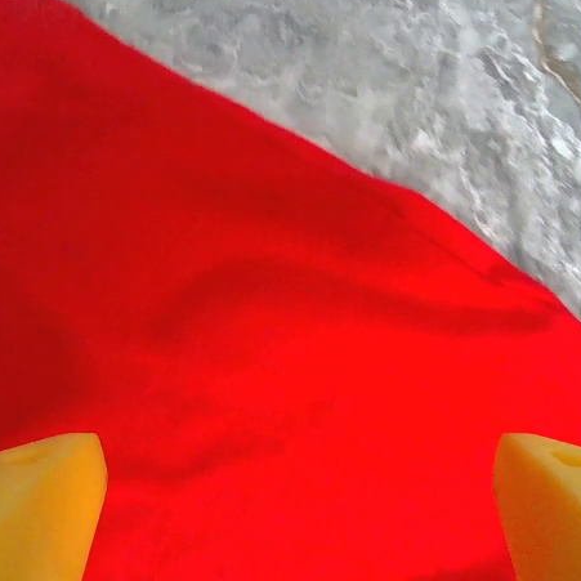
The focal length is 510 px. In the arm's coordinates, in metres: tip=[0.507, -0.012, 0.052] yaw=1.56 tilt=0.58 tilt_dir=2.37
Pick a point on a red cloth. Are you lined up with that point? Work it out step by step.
Red cloth: at (298, 358)
Spot straight below the gripper: (245, 414)
Offset right in the picture ≈ 0.014 m
Offset up in the picture ≈ 0.013 m
Picture right, in the arm's axes = (cos(yaw), sin(yaw)) = (cos(1.56), sin(1.56)) = (0.011, 1.000)
Picture up, in the arm's axes = (-sin(yaw), cos(yaw)) = (-1.000, 0.011)
Move = offset right * picture right + offset up * picture up = 0.014 * (0.011, 1.000) + 0.013 * (-1.000, 0.011) = (-0.013, 0.014) m
Target = tip + move = (0.507, -0.012) + (-0.013, 0.014) = (0.494, 0.002) m
Length of the move = sqrt((-0.013)^2 + 0.014^2) = 0.019 m
Lined up (within 0.02 m)? 0.019 < 0.02, so yes
